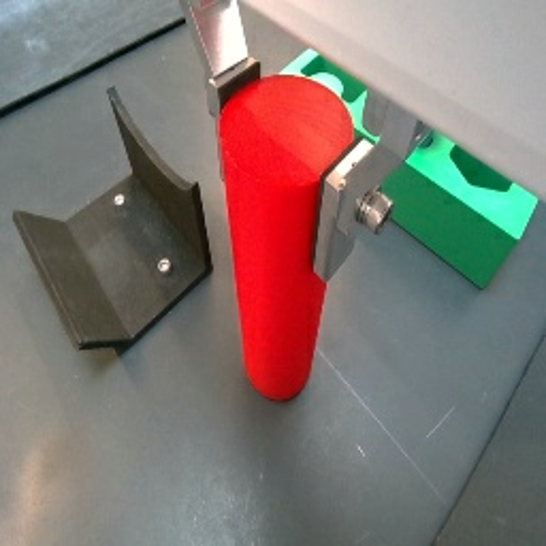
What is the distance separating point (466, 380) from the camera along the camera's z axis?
0.239 m

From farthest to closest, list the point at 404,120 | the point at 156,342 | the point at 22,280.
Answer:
the point at 22,280 → the point at 156,342 → the point at 404,120

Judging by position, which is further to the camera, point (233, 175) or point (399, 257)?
point (399, 257)

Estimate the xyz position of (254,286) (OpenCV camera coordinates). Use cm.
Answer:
(-0.6, 0.5, 15.7)

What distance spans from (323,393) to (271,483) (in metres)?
0.057

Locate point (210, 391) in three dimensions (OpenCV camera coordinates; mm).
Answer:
(-40, 63, 237)

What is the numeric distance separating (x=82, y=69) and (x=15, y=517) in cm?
37.1

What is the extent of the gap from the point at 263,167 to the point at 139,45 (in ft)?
1.368

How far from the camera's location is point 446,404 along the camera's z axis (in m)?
0.232

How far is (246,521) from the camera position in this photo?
0.202m

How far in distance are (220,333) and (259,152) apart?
6.12 inches

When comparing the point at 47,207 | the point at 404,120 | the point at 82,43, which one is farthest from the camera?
the point at 82,43

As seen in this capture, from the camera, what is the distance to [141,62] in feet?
1.389

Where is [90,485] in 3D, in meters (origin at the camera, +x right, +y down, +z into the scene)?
(-0.113, 0.102, 0.211)

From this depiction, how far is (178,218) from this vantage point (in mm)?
273

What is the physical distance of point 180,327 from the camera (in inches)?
10.21

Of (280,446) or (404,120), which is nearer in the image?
(404,120)

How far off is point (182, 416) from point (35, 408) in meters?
0.105

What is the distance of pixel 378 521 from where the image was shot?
0.201m

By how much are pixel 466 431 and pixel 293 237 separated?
0.180 metres

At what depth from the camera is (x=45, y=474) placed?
0.213 m

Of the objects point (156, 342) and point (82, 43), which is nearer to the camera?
point (156, 342)

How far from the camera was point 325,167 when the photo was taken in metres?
0.118
